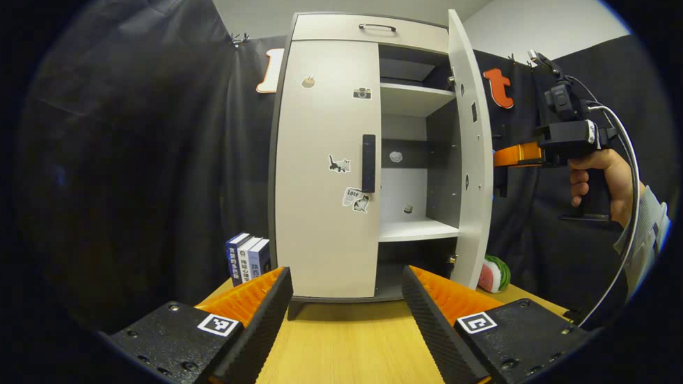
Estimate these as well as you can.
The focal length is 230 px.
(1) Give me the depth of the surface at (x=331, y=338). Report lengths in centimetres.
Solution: The camera is separated from the surface at (x=331, y=338) by 48.8 cm.
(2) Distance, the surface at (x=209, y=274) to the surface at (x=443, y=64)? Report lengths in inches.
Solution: Taking depth into account, the surface at (x=209, y=274) and the surface at (x=443, y=64) are 52.8 in apart.
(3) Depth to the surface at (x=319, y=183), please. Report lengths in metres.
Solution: The surface at (x=319, y=183) is at a depth of 0.512 m.
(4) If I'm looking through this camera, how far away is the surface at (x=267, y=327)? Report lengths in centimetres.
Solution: Measured from the camera, the surface at (x=267, y=327) is 9.2 cm away.
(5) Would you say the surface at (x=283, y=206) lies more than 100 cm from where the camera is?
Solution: nope
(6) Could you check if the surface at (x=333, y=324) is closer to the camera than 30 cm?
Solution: nope
